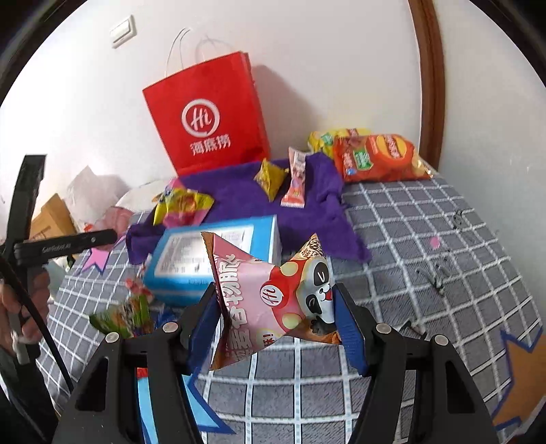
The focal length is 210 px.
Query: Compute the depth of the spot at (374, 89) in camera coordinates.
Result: Its depth is about 40.8 centimetres.
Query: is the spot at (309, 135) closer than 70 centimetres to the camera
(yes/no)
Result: Yes
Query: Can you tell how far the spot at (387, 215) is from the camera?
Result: 28.2 centimetres from the camera.
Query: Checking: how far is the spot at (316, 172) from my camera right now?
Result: Roughly 35.8 centimetres from the viewpoint.
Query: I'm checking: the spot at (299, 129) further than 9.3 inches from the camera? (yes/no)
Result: Yes
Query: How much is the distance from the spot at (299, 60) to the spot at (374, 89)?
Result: Best guess: 20.6 centimetres.
